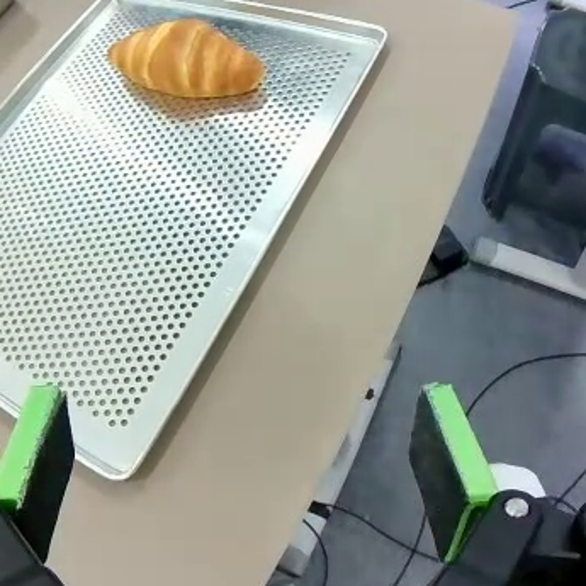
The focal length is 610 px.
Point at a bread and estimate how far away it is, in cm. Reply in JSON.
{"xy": [187, 58], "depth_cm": 47.7}
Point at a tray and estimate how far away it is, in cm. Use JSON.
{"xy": [104, 264], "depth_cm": 43.6}
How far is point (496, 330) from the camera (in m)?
1.224
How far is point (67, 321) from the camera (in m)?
0.415
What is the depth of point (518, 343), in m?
1.194
